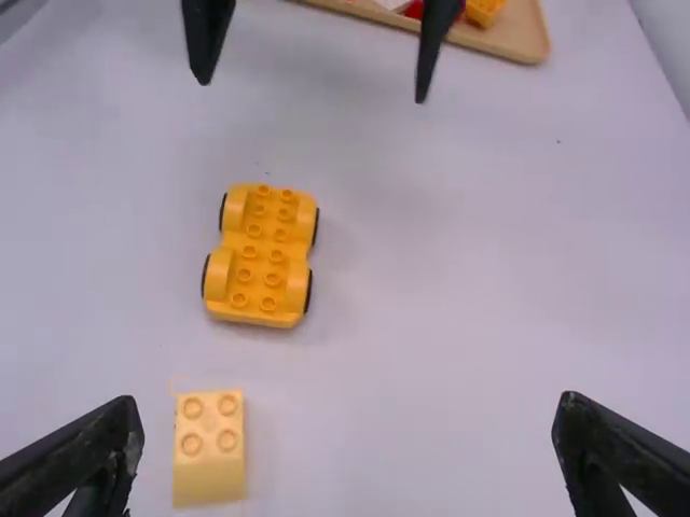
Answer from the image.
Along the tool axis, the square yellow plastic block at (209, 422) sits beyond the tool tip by 3 in.
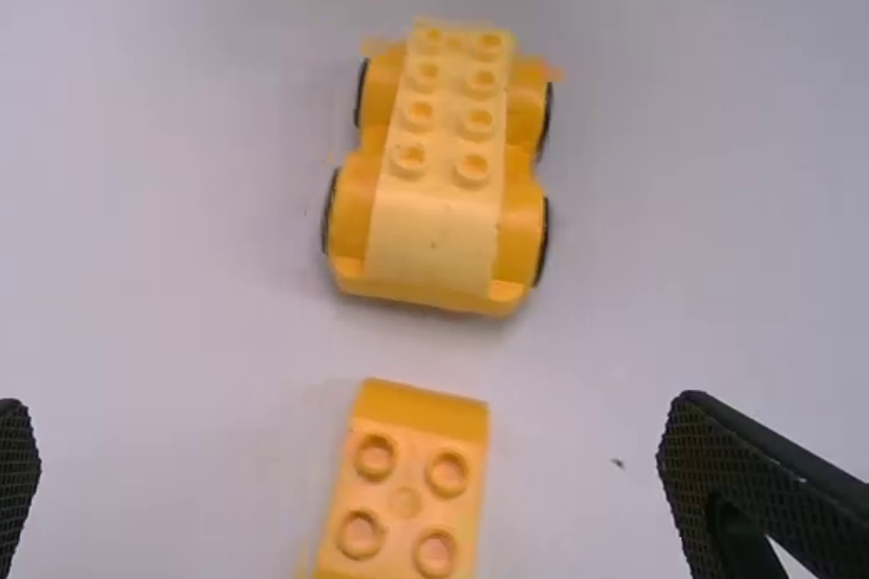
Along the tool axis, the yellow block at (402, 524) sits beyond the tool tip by 1 in.
